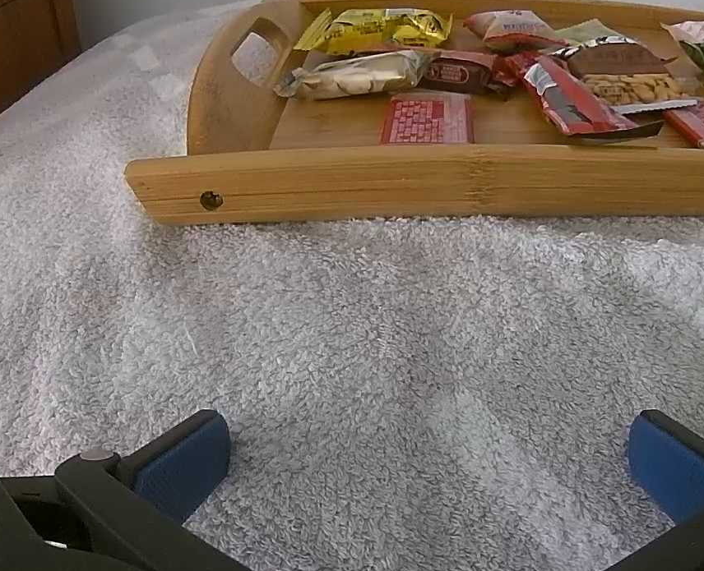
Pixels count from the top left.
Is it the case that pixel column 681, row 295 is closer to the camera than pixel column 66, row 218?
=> yes
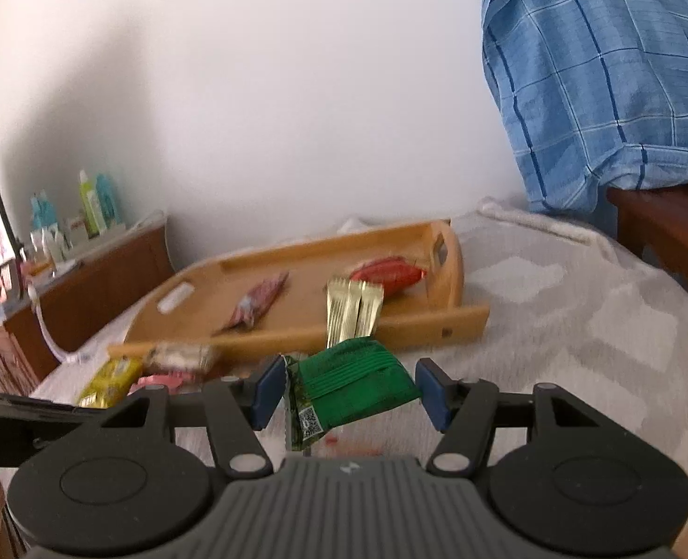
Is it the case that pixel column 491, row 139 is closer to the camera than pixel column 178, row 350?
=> no
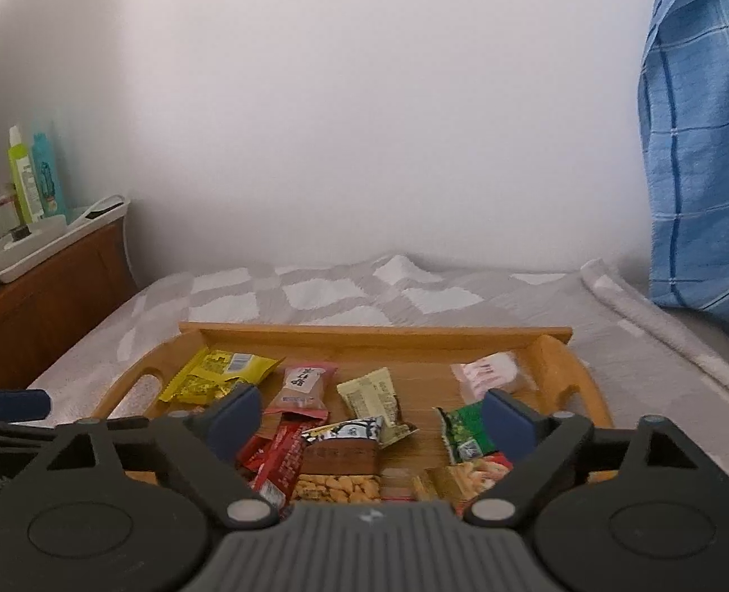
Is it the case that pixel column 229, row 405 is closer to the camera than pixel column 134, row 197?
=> yes
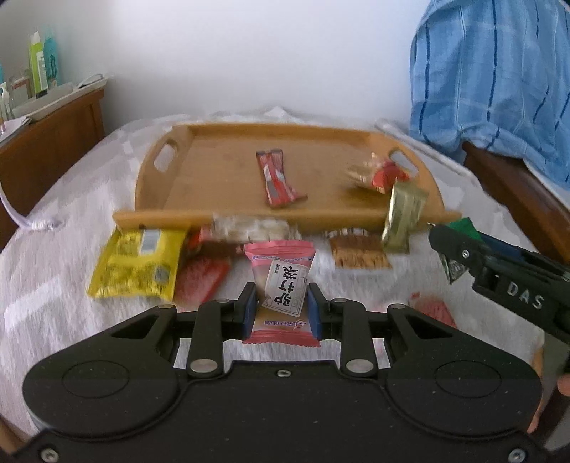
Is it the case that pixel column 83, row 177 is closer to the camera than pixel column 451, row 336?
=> no
